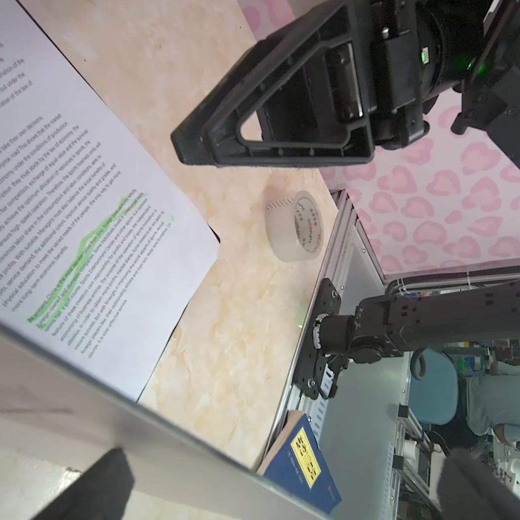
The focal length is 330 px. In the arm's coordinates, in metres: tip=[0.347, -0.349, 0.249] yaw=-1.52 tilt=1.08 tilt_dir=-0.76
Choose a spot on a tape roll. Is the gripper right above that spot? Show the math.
Tape roll: at (294, 221)
Going straight down, the gripper lands at: (3, 398)
Error right in the image ≈ 0.293 m
Error up in the image ≈ 0.197 m
Image right, in the arm's axes = (cos(yaw), sin(yaw)) = (cos(-1.52), sin(-1.52)) = (0.051, -0.999)
Image up, in the arm's axes = (-sin(yaw), cos(yaw)) = (0.999, 0.051)
Move = error right × image right + error up × image up = 0.293 × (0.051, -0.999) + 0.197 × (0.999, 0.051) = (0.212, -0.283) m
New position = tip + move = (0.347, -0.349) + (0.212, -0.283) = (0.559, -0.632) m
Distance to move = √(0.212² + (-0.283)²) = 0.354 m
Lined up (within 0.02 m)? 0.354 ≥ 0.02, so no
